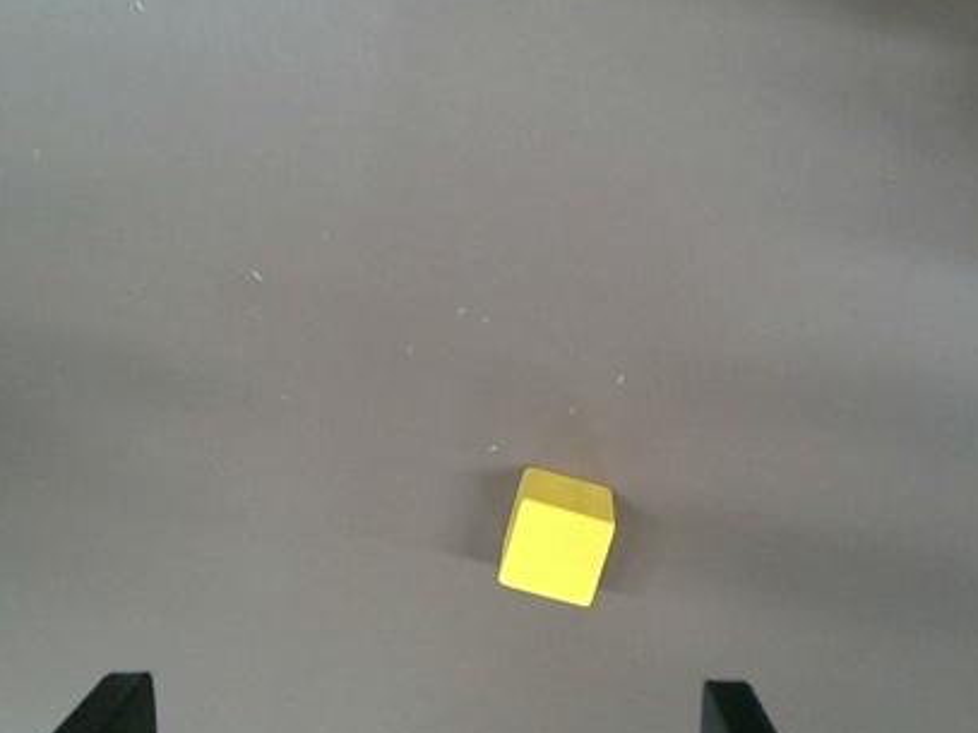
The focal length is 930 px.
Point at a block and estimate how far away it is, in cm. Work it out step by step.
Pixel: (556, 539)
Edge pixels: (542, 598), (575, 480)
Size in pixels = √((575 − 542)² + (598 − 480)²) = 123 px
Real size ≈ 6.4 cm
Depth = focal length × real size ÷ size in pixels = 930 × 6.4 ÷ 123 = 48.4 cm
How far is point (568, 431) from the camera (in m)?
0.503
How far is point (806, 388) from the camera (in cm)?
48.7
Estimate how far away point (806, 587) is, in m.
0.516
